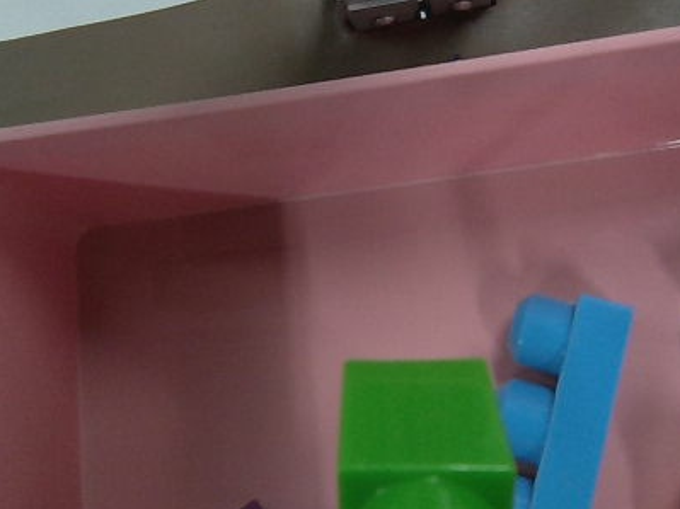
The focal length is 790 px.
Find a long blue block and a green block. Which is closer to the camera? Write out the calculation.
Long blue block: at (585, 363), depth ≈ 27.1 cm
Green block: at (426, 468), depth ≈ 13.0 cm
Comparison: 13.0 < 27.1
Answer: green block
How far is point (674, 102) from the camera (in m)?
0.271
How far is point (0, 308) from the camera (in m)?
0.284
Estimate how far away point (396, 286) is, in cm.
31.7
